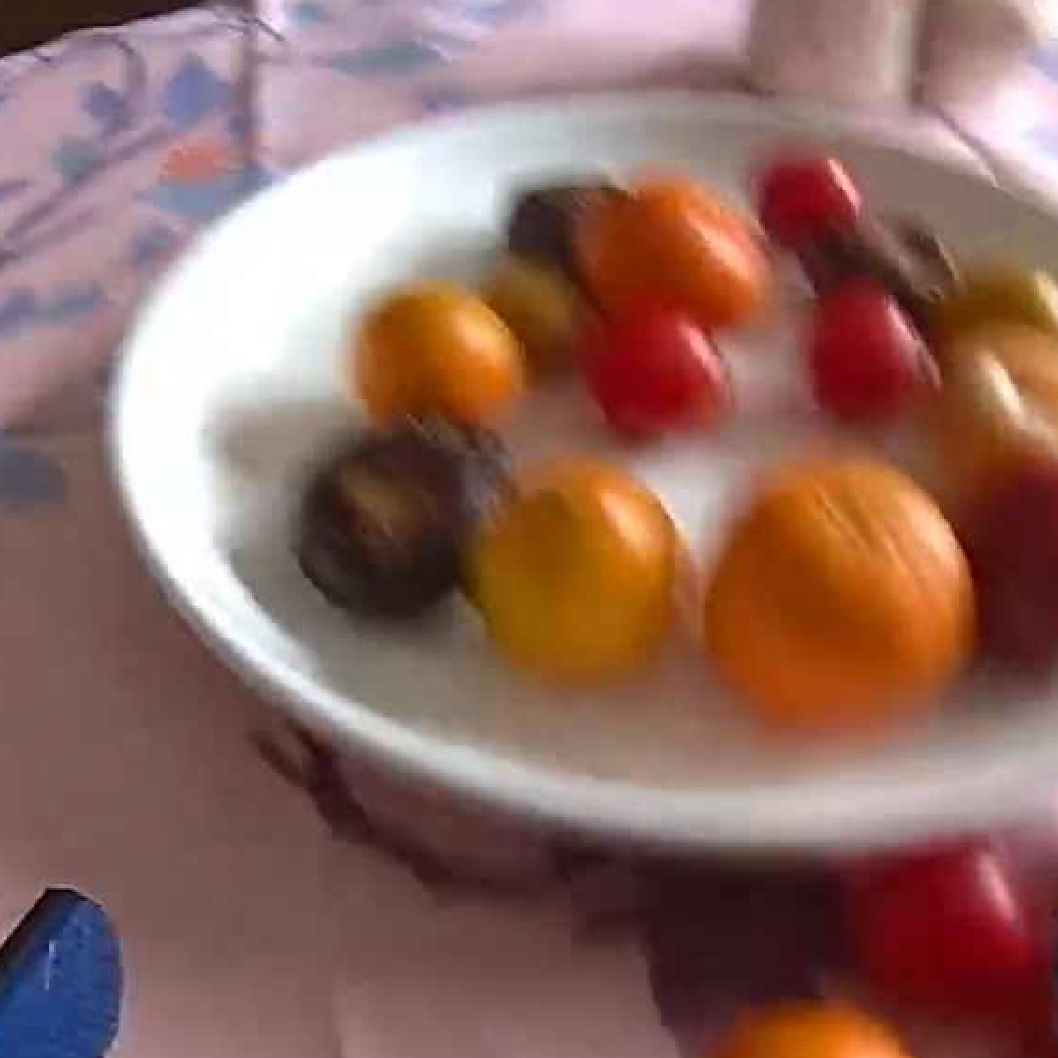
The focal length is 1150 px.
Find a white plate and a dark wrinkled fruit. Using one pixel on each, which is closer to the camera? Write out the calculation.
White plate: at (232, 394), depth ≈ 24.7 cm
Dark wrinkled fruit: at (389, 512), depth ≈ 20.6 cm
Depths: 20.6 < 24.7
Closer: dark wrinkled fruit
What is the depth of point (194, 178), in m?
0.365
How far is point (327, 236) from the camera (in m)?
0.287
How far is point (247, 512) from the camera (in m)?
0.226
